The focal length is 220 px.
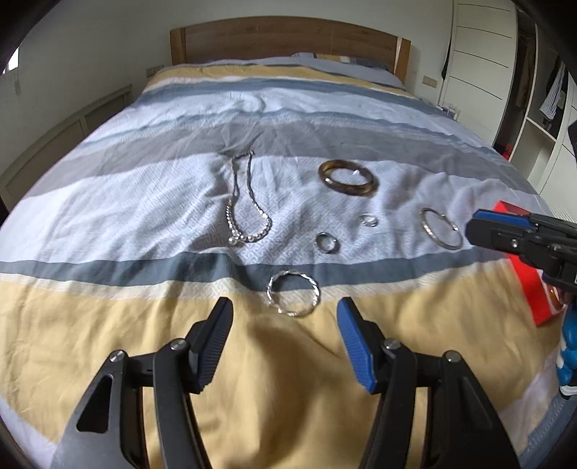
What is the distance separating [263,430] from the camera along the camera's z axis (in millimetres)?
96

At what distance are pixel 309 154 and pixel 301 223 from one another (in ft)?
0.483

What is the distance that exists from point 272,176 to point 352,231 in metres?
0.120

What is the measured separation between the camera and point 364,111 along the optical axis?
0.537m

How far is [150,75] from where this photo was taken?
3.869ft

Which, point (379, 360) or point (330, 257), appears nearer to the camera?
point (379, 360)

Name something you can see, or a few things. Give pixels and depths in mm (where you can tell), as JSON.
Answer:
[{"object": "amber bangle", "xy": [348, 178]}, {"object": "twisted silver bangle", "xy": [293, 294]}, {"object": "striped bedspread", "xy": [108, 202], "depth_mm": 222}, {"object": "beaded necklace", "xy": [249, 206]}]

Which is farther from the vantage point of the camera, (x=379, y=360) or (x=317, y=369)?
(x=317, y=369)

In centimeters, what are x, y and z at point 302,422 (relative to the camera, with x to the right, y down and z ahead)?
(1.0, 11.0, 10.2)

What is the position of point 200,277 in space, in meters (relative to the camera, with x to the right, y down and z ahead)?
(-0.066, 0.027, 0.163)

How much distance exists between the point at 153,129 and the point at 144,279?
0.434 m

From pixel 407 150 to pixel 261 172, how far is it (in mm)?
303

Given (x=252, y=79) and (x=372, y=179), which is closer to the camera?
(x=372, y=179)

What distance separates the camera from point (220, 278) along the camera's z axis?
16.3 cm

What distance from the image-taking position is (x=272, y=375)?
11.9 centimetres

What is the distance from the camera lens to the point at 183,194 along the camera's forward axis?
0.229 meters

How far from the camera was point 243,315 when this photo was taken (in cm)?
14.5

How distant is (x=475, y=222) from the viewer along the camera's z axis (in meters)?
0.106
